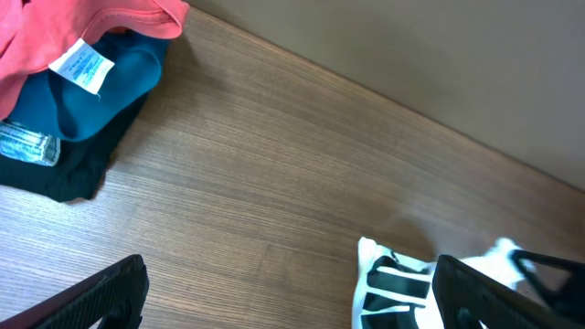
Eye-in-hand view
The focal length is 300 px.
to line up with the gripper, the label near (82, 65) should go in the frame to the right.
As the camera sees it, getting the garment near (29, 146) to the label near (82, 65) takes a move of 65 millimeters to the right, 67 millimeters up and 22 millimeters back.
